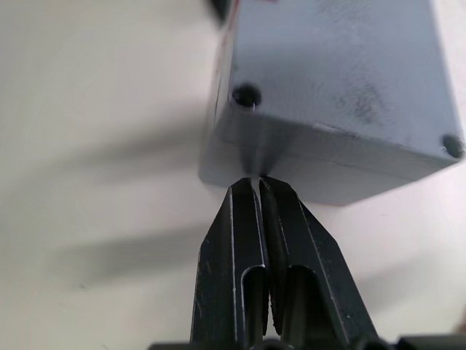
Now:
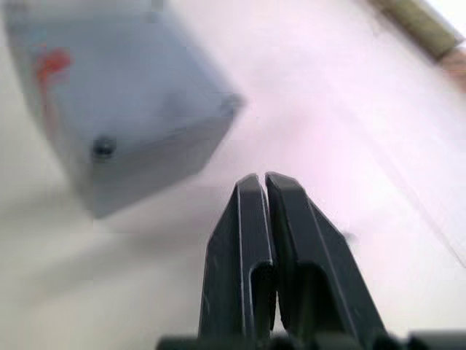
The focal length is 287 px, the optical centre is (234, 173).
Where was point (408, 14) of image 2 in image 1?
out of view
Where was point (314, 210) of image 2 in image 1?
on the gripper
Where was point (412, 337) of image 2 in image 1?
on the gripper
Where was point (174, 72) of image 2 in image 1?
[404, 55]
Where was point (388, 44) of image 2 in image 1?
out of view
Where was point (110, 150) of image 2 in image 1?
moved
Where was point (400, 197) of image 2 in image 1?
out of view
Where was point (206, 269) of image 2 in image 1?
on the gripper
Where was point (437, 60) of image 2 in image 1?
out of view
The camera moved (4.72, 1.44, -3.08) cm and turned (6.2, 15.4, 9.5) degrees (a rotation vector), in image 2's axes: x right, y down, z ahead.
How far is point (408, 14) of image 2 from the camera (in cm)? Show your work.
In image 1: out of view, so can't triangulate
Depth by eye ≈ 44.0 cm
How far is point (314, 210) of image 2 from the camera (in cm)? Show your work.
In image 1: it moves with the camera, so can't triangulate
Depth by eye ≈ 7.3 cm
